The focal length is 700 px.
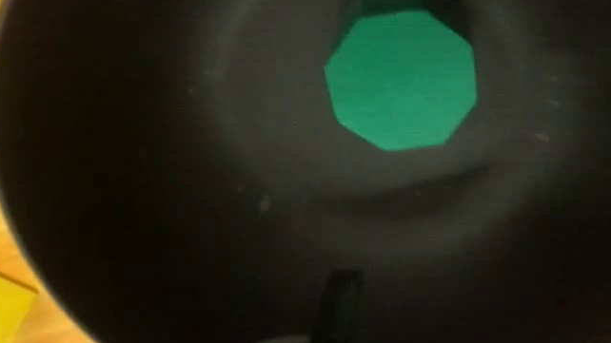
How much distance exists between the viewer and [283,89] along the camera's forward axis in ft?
0.75

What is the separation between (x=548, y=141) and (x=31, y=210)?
5.78 inches

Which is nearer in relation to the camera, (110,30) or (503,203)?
(110,30)

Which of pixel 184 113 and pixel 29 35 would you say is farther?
pixel 184 113

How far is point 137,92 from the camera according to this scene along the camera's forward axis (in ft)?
0.71

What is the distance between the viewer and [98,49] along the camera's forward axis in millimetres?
198

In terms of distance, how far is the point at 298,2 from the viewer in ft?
0.70

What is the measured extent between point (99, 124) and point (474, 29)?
111mm

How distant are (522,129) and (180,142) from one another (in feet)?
0.36

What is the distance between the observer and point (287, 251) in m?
0.25

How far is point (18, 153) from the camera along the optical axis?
18.5cm

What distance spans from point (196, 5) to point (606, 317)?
0.15 metres

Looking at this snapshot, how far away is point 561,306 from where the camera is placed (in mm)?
199

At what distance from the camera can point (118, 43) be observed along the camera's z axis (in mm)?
203

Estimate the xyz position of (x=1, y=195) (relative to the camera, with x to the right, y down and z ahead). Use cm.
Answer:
(-7.3, 0.6, 18.3)

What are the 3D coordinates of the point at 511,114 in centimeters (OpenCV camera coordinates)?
(6.6, -1.8, 21.7)

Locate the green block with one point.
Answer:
(401, 79)

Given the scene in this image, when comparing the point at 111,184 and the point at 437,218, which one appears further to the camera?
the point at 437,218
